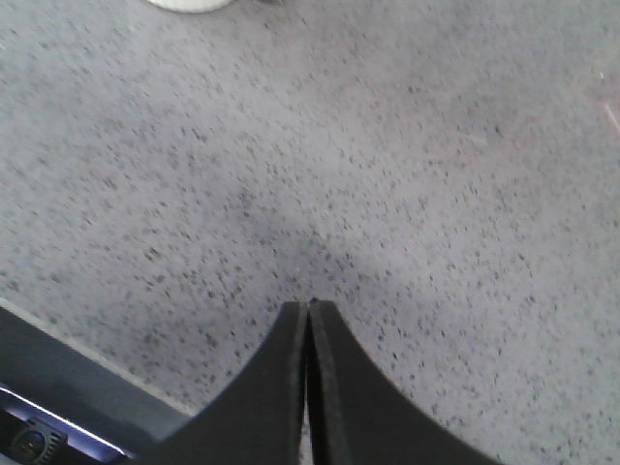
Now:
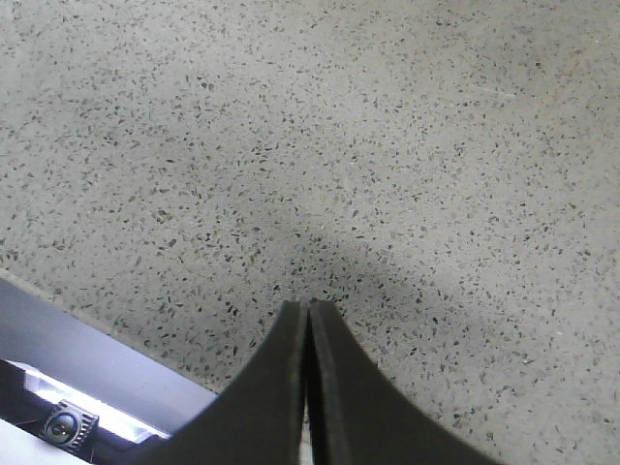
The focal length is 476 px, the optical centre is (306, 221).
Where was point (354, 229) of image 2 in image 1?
[327, 271]
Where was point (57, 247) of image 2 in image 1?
[55, 280]
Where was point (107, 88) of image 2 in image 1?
[109, 137]
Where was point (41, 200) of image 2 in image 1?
[43, 236]
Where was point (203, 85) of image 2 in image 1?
[198, 137]
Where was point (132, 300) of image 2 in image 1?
[120, 330]
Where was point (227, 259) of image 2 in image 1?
[210, 295]
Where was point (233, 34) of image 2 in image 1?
[227, 92]
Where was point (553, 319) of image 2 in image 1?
[503, 360]
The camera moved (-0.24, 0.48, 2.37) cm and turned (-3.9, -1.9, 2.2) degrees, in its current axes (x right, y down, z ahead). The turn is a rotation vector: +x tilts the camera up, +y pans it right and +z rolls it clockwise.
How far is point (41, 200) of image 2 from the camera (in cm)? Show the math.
Match in image 1: (43, 236)
Lens distortion: small
With the camera's turn undone = (43, 236) rotated by (3.9, 1.9, -2.2) degrees = (64, 213)
Parallax in x = 64 - 41 = 23 px
Pixels from centre = 64 - 306 = -242 px
Depth = (focal length * move right - pixels from centre * move ahead) / parallax = (476 * (-0.24) - (-242) * 2.37) / 23 = (-114.24 - (-573.54)) / 23 = 459.3 / 23 = 20.0 cm
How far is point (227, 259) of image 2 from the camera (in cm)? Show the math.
Match in image 1: (210, 295)
Lens distortion: small
With the camera's turn undone = (210, 295) rotated by (3.9, 1.9, -2.2) degrees = (229, 265)
Parallax in y = 265 - 259 = 6 px, too small to triangulate
Depth: about 20.2 cm
